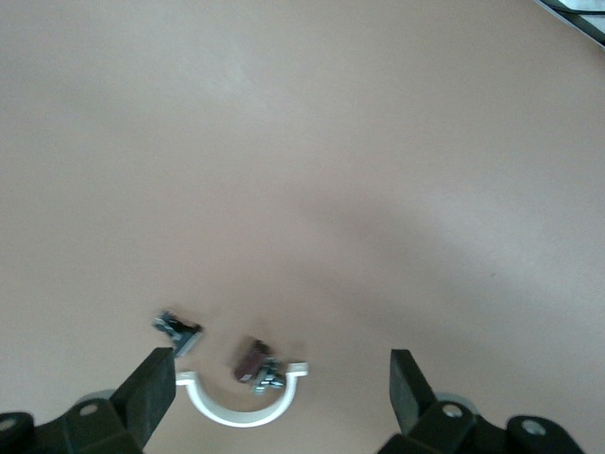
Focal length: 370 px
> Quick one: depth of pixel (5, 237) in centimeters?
around 52.5 centimeters
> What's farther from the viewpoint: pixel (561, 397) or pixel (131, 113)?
pixel (561, 397)
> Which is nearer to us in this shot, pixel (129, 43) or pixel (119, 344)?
pixel (129, 43)
